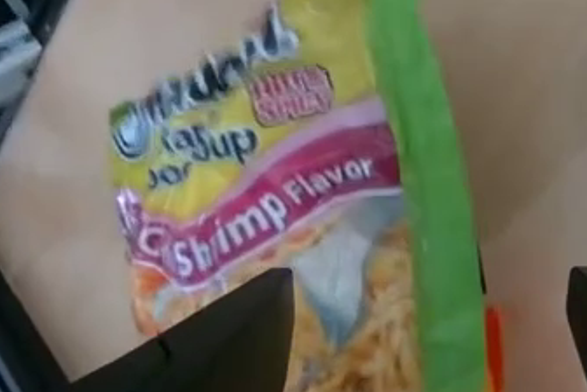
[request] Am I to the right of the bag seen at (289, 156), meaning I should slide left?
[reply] yes
